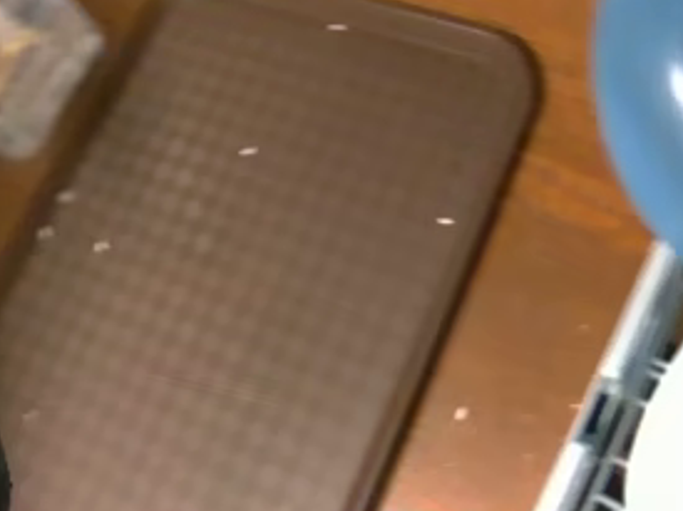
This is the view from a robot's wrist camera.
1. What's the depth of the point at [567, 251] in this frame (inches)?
Approximately 17.5 in.
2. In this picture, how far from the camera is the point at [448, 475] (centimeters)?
Its depth is about 43.5 cm.
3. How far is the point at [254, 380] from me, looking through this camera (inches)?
Estimated at 19.1 in.
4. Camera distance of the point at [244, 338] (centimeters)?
Roughly 49.5 cm from the viewpoint.
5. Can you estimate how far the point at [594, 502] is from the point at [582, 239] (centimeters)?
Straight line: 13.9 cm.
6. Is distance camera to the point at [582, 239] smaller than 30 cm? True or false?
False
